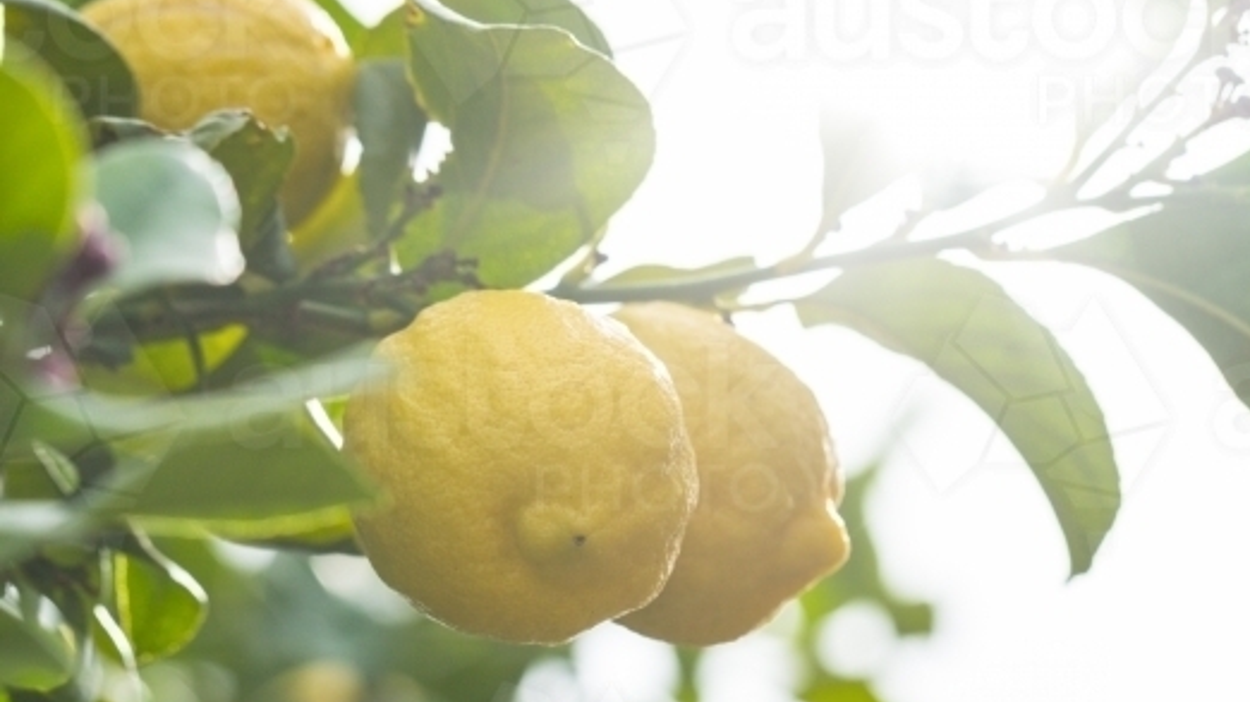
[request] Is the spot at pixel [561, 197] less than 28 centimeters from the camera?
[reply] no
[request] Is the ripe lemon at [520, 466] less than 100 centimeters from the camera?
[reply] yes
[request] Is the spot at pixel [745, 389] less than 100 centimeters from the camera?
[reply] yes
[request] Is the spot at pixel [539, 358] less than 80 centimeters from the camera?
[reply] yes
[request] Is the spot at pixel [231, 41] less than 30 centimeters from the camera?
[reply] no
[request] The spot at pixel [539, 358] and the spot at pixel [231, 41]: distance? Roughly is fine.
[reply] 5 inches
